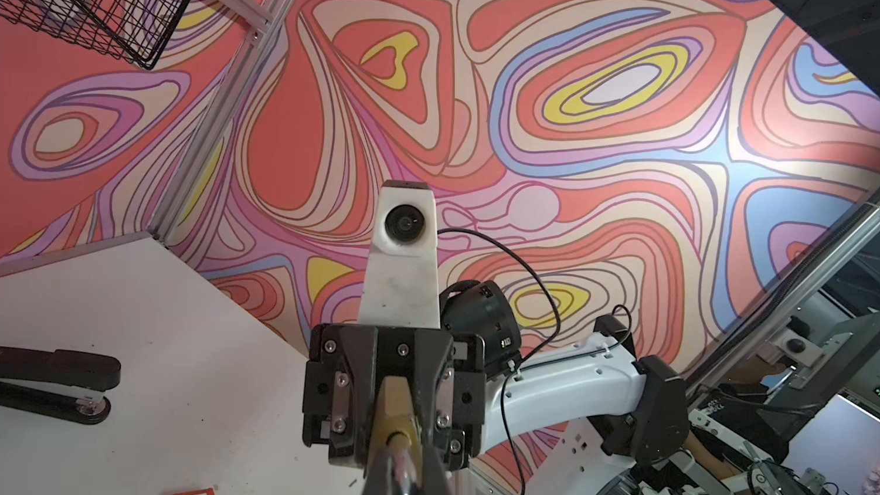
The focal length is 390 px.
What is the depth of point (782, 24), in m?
0.626
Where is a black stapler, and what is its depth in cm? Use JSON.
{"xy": [55, 383], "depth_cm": 42.3}
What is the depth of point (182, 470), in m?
0.471
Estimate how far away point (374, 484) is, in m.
0.080
